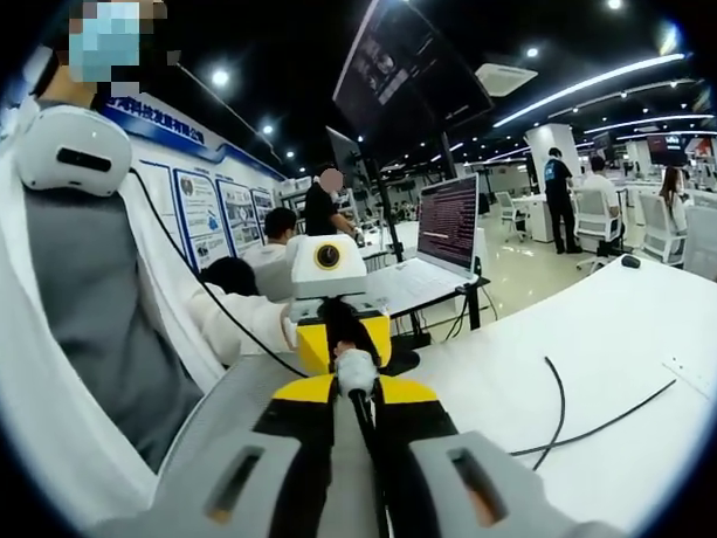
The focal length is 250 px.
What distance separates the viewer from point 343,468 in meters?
0.266

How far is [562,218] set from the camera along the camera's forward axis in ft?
7.988

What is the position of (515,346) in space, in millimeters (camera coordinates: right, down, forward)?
(356, 178, 460)

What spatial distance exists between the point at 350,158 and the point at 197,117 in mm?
2146

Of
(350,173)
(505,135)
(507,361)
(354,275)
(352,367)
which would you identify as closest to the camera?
(352,367)

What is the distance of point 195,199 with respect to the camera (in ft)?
6.134

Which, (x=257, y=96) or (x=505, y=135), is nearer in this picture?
(x=257, y=96)

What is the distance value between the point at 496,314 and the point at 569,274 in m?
1.163

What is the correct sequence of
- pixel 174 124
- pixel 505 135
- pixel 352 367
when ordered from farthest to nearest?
1. pixel 505 135
2. pixel 174 124
3. pixel 352 367

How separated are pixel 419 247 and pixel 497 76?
3.011 meters

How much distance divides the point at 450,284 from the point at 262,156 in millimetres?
3998

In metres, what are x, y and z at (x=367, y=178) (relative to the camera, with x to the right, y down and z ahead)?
(0.062, -0.614, 1.594)

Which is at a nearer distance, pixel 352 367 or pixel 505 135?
pixel 352 367

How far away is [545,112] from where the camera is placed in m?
3.360

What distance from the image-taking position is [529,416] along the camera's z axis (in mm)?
276

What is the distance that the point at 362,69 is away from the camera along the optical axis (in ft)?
1.782

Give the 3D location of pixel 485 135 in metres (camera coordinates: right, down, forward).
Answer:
(2.907, -3.064, 4.488)

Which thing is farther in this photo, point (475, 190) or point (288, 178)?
point (288, 178)

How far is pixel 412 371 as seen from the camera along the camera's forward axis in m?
0.512

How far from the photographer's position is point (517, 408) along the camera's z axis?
304 mm

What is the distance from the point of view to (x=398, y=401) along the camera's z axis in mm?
87

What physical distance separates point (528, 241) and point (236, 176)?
15.264 ft
